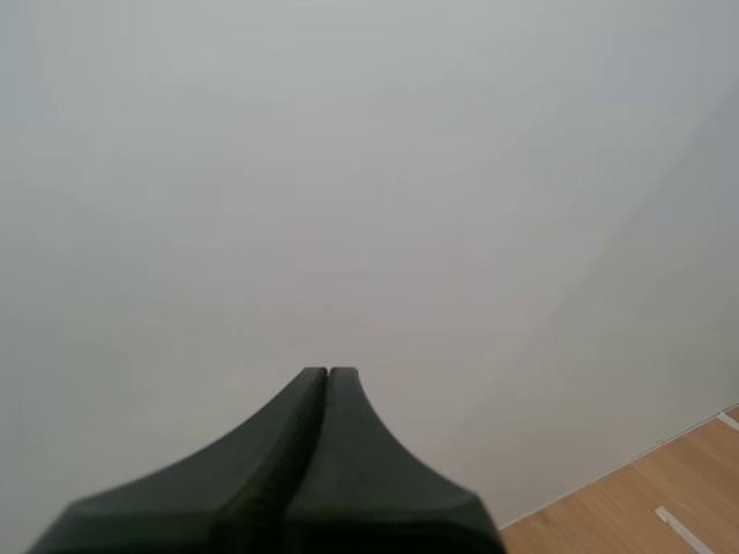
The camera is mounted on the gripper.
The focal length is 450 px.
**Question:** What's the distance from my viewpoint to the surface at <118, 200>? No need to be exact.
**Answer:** 9 inches

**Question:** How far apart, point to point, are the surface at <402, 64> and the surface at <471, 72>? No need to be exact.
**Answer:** 2 inches

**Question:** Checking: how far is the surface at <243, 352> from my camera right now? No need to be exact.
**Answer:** 12 inches

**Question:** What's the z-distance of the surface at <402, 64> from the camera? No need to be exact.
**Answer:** 10 inches

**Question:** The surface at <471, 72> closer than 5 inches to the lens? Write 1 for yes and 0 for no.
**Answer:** 0

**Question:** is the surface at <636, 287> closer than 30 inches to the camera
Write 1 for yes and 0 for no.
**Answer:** 1

